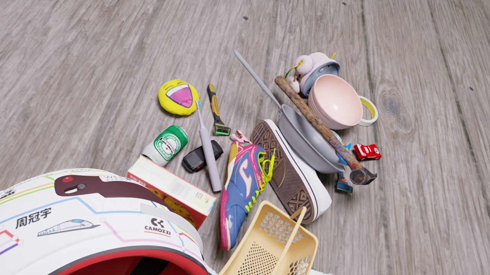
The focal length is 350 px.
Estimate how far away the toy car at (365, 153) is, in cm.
89.4
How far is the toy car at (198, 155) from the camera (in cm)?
73.7
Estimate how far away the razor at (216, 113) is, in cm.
82.4
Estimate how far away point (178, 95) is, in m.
0.775
